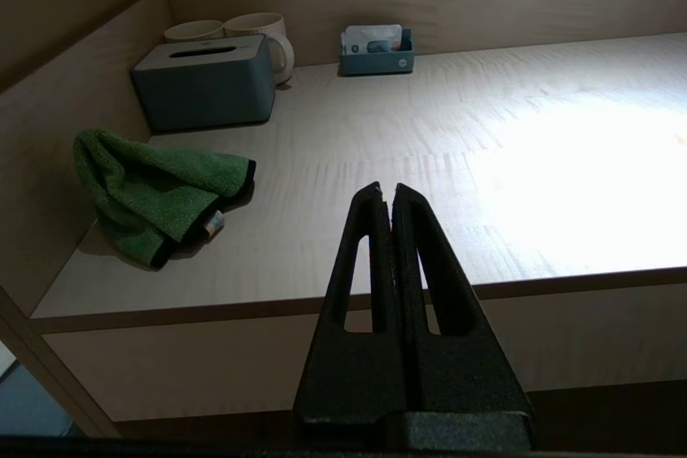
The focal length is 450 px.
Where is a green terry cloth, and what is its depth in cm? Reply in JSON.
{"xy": [161, 188], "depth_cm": 42.2}
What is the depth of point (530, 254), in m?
0.375
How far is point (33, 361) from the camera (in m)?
0.396
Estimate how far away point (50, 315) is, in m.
0.366
